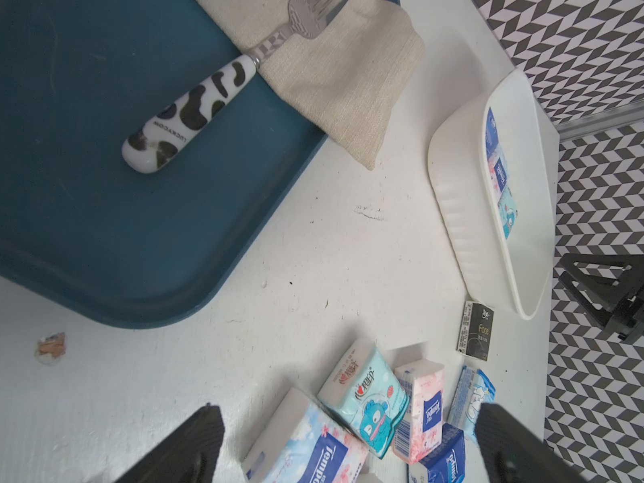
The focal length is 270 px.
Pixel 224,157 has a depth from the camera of 16.0 centimetres.
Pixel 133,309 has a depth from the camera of 13.2 centimetres.
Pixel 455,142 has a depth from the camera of 26.9 centimetres.
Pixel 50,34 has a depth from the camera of 12.0 centimetres.
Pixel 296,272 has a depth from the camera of 19.3 centimetres.
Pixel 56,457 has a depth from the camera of 11.8 centimetres.
